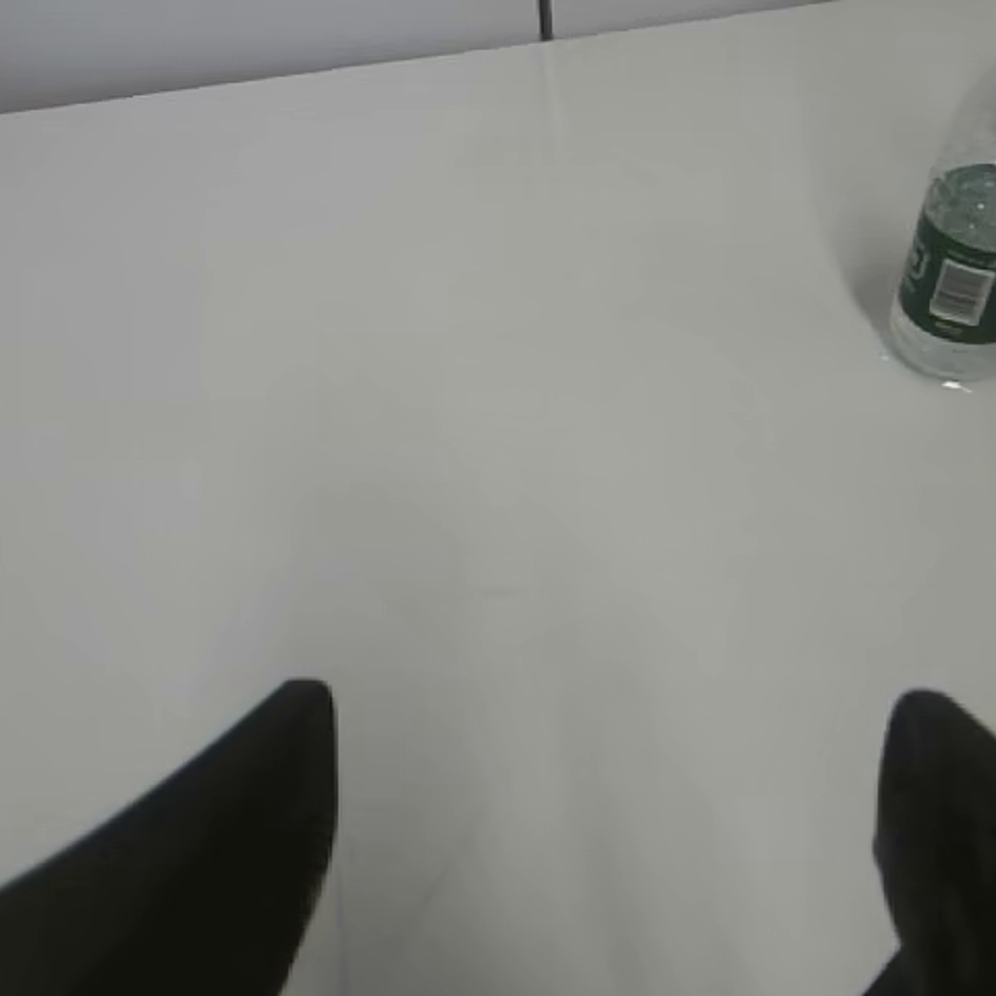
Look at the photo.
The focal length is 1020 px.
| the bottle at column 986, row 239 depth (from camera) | 17 inches. |
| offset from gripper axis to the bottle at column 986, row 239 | Right 6 inches, up 0 inches. |
